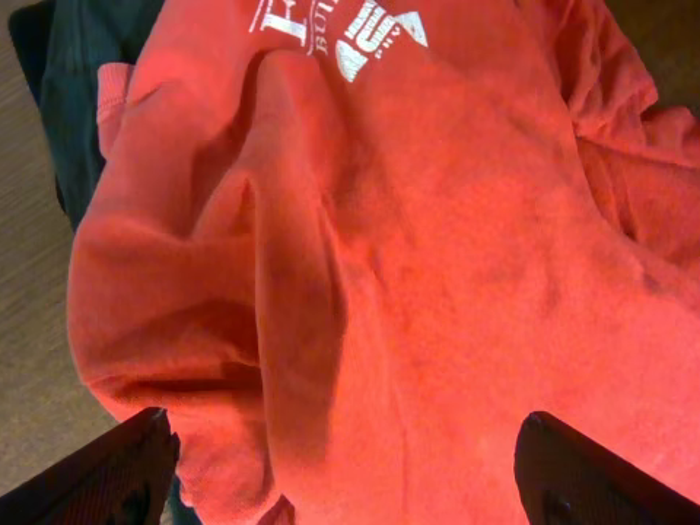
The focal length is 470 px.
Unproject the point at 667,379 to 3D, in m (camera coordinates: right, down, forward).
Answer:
(0.119, 0.044, 0.178)

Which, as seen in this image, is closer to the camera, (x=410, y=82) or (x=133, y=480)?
(x=133, y=480)

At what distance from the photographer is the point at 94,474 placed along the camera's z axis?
0.220 feet

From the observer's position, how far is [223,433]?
0.538ft

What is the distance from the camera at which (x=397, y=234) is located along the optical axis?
0.17 meters

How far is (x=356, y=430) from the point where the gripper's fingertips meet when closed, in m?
0.07

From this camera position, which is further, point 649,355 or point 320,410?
point 649,355

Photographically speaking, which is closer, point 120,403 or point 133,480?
point 133,480

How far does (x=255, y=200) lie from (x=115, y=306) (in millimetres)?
59

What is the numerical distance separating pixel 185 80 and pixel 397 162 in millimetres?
86

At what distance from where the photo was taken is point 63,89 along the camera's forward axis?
21.4cm

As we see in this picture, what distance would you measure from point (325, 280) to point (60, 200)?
0.476ft

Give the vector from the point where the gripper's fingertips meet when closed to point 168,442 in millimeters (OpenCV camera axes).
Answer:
(-36, 3, 3)

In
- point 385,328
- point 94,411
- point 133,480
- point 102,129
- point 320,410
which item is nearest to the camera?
point 133,480

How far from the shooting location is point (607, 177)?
0.21m

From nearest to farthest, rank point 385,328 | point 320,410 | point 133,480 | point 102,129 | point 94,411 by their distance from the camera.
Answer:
point 133,480 < point 320,410 < point 385,328 < point 102,129 < point 94,411

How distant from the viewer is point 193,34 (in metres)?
0.18

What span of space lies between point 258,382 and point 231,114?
0.10 m

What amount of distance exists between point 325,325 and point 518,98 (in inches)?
4.71

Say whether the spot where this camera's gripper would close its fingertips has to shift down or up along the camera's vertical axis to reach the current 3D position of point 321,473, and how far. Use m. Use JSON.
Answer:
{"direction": "down", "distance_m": 0.032}

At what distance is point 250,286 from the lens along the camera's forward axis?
164mm

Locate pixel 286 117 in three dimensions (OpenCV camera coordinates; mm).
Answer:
(-22, -50, 164)

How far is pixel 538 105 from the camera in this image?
0.19 m

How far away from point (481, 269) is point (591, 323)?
0.150 ft

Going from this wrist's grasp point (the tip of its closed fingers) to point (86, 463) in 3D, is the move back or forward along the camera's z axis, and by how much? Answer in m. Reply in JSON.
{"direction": "back", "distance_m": 0.026}

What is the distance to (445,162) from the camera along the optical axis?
0.18m

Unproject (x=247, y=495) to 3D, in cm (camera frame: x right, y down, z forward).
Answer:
(-3.5, 8.0, 16.1)
